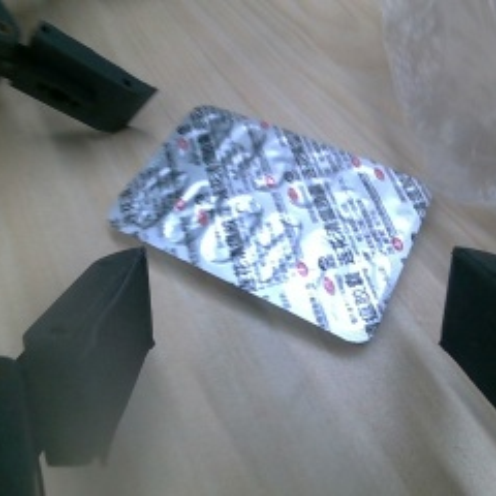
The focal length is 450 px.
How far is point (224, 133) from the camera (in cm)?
15.8
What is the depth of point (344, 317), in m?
0.123
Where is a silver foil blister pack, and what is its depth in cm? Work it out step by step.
Pixel: (277, 211)
Opposite edges: (158, 151), (399, 269)
Size in the image = sqrt((399 - 158)^2 + (269 - 151)^2) = 268 px
True size: about 8.9 cm
Distance = focal length * true size / size in the image = 450 * 8.9 / 268 = 14.9 cm
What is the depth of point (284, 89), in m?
0.174
